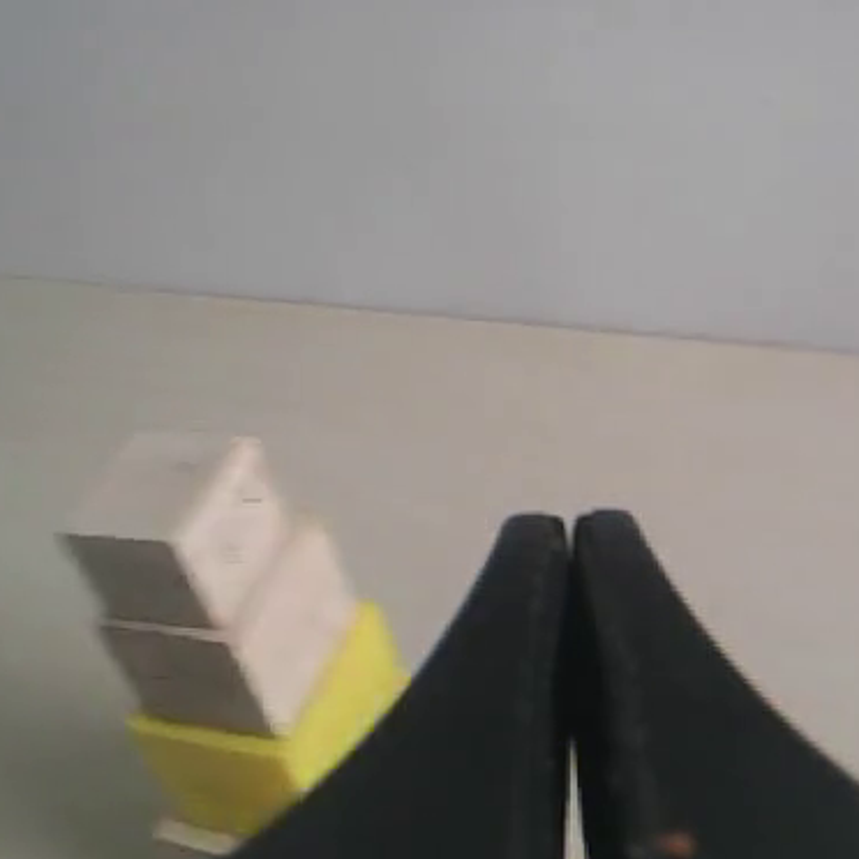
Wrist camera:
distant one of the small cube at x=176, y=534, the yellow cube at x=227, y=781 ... The yellow cube.
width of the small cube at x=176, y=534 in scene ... 5.9 cm.
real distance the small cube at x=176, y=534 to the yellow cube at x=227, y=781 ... 11.1 cm.
